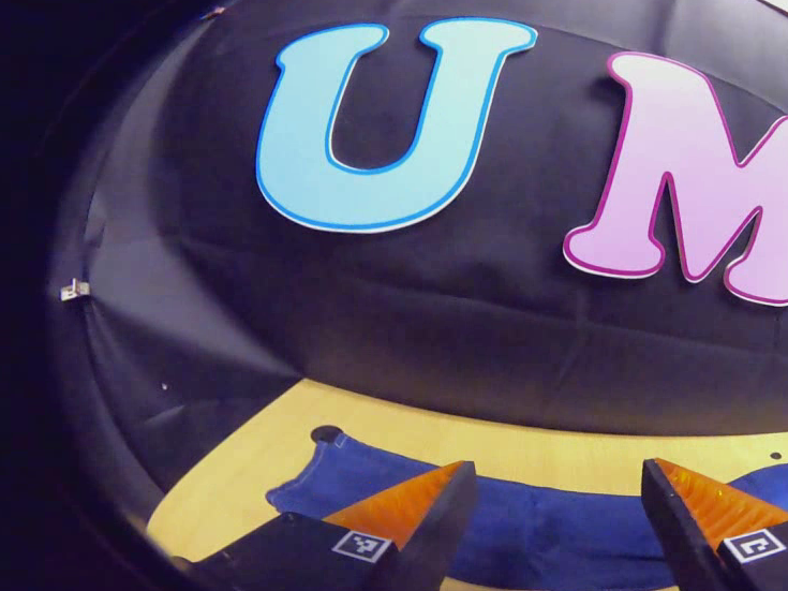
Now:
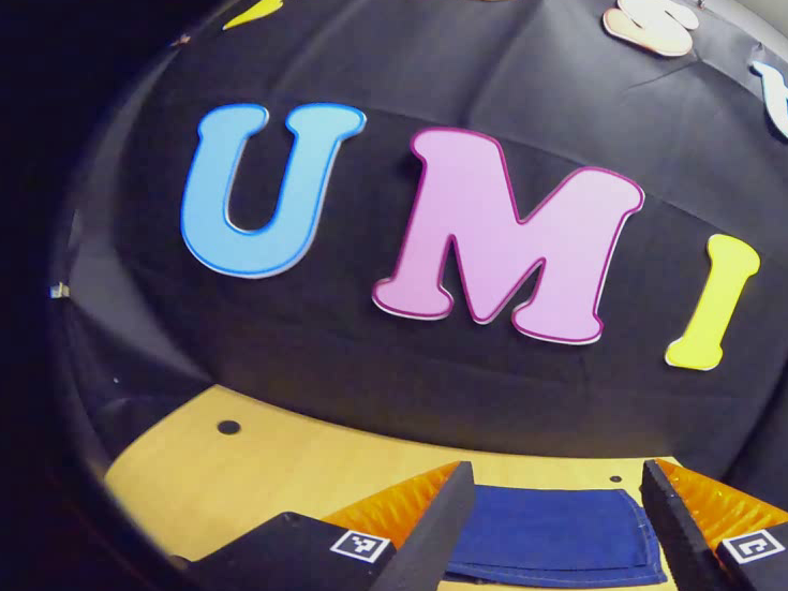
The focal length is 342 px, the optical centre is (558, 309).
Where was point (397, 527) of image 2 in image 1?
on the gripper
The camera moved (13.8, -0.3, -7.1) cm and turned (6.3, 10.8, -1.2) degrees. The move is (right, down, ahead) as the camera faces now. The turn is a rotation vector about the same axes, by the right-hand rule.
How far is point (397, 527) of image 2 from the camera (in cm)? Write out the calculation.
Match in image 1: it moves with the camera, so can't triangulate
Estimated depth ~ 7.5 cm
